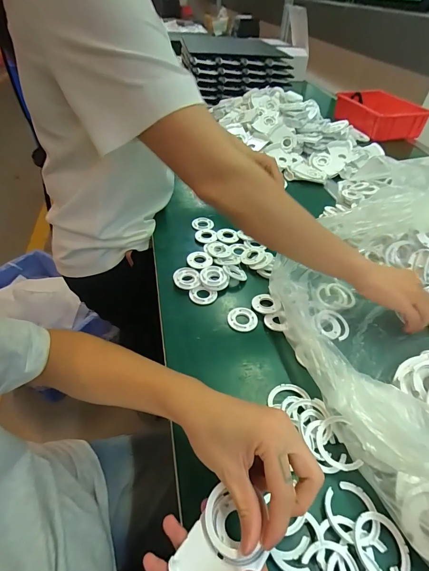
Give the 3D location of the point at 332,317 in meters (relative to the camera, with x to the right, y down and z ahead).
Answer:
(0.180, 0.049, 0.463)

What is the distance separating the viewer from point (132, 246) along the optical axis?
1.912 ft

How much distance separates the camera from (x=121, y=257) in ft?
1.945

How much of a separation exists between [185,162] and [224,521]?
35.5cm

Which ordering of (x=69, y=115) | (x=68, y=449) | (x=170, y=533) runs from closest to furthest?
(x=170, y=533) < (x=69, y=115) < (x=68, y=449)

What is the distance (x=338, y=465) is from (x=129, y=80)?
463 mm

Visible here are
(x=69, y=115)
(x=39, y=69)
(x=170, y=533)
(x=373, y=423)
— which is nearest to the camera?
(x=170, y=533)

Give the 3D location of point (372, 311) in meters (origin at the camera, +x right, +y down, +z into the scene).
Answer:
(0.251, 0.042, 0.482)

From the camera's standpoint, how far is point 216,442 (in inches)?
9.62

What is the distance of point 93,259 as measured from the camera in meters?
0.588

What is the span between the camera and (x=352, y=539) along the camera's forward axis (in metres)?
0.278

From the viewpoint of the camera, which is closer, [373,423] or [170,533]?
[170,533]

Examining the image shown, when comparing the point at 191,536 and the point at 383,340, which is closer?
the point at 191,536

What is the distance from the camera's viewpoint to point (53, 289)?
124.3 centimetres

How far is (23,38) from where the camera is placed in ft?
1.215

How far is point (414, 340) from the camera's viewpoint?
0.455 meters

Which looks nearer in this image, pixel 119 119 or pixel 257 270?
pixel 119 119

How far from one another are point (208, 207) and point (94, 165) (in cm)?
25.4

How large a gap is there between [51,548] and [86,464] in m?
0.106

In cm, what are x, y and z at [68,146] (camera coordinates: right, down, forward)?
(-22.8, -21.7, 47.5)

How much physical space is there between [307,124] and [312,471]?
94.6cm

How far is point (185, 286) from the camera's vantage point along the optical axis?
49.3 cm

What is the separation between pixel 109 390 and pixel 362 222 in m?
0.435
